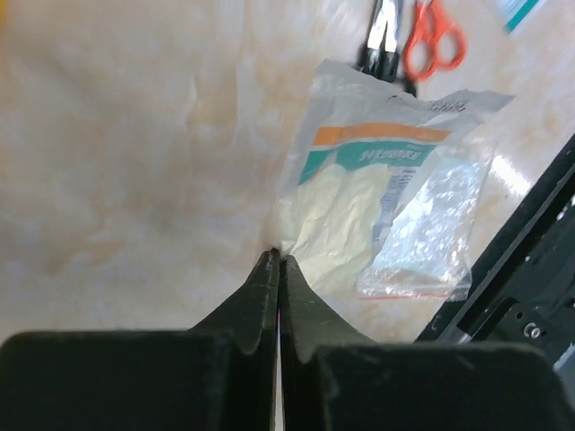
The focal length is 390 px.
Q1. In the actual world, the point at (330,301) is how far from the point at (148,225), in centimetres?
A1. 14

Q2. how far behind the point at (9,27), depth-wise, is the point at (330,301), in centimetres?
A2. 10

Q3. Along the viewing direction, how far away is the point at (433,238), in centimetres?
A3. 30

Q4. Is it the case that the point at (148,225) is closer to the camera than the point at (504,230)?
A4. yes

Q5. Please report the distance between the lens and the point at (225,200). (in centimetres)
A5. 25

Q6. The point at (477,148) is how far from the camera, in centimetres?
A6. 29

Q7. Quick check: how far is the point at (433,238) from the point at (9,27), in centimetres?
A7. 30

